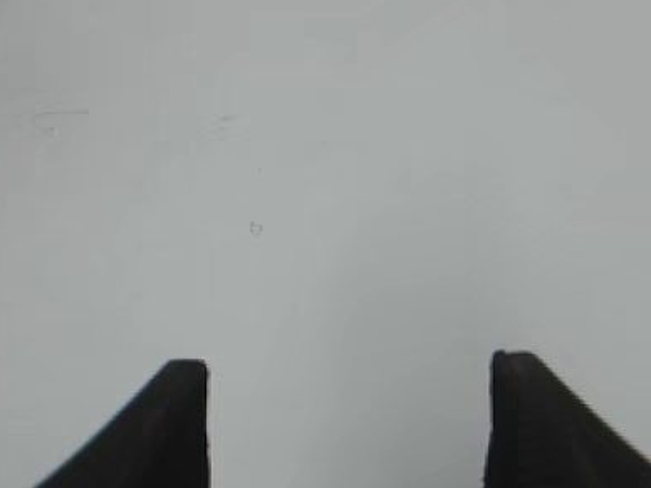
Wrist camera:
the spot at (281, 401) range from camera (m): 0.374
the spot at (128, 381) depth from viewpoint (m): 0.380
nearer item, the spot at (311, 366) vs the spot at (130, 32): spot at (311, 366)
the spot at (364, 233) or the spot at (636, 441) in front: spot at (636, 441)
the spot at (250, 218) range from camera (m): 0.438
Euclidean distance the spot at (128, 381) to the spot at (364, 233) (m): 0.140
